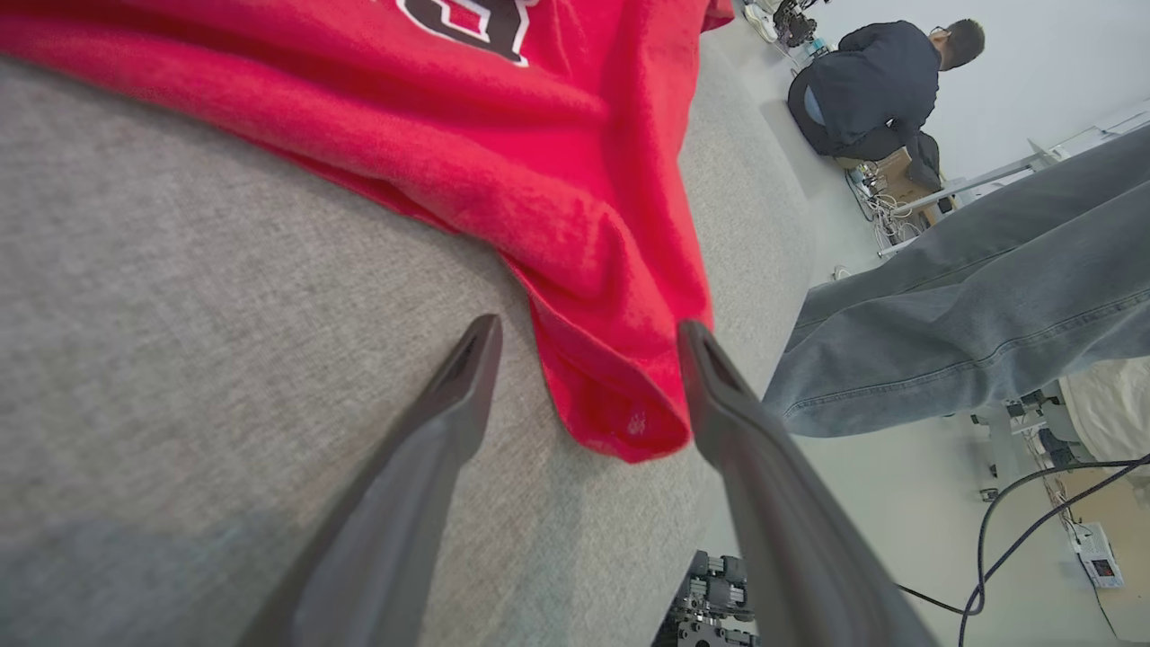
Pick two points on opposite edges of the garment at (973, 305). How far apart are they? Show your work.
Physical size ≈ 22.6 cm
Endpoints: (938, 224), (1012, 396)
Size in pixels = √((1012 - 938)² + (396 - 224)²) = 187 px
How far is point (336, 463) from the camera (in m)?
0.079
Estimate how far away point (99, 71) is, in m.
0.066
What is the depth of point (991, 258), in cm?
49.2
